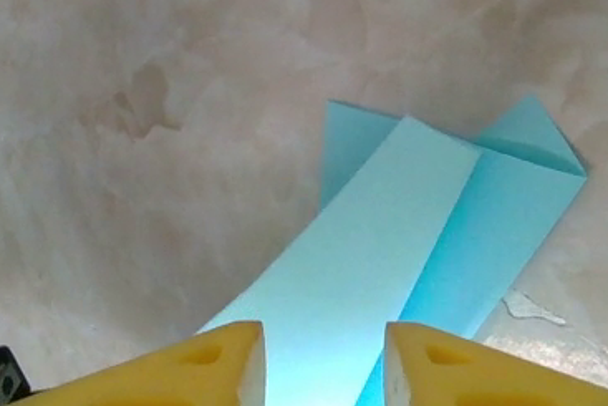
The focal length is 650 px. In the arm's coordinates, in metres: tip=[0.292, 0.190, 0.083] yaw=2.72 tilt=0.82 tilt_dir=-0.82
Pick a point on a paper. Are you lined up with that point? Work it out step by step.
Paper: pixel (429, 224)
Going straight down, the gripper lands at: (553, 228)
Gap right in the picture: about -0.025 m
Gap up in the picture: about -0.003 m
Picture right, in the arm's axes = (cos(yaw), sin(yaw)) = (cos(2.72), sin(2.72)) = (-0.912, 0.409)
Picture up, in the arm's axes = (-sin(yaw), cos(yaw)) = (-0.409, -0.912)
Move = gap right * picture right + gap up * picture up = -0.025 * (-0.912, 0.409) + (-0.003) * (-0.409, -0.912) = (0.024, -0.007) m
New position = tip + move = (0.292, 0.190) + (0.024, -0.007) = (0.316, 0.183) m
Distance to move = sqrt(0.024^2 + (-0.007)^2) = 0.025 m
Lined up (within 0.02 m)? 0.025 >= 0.02, so no
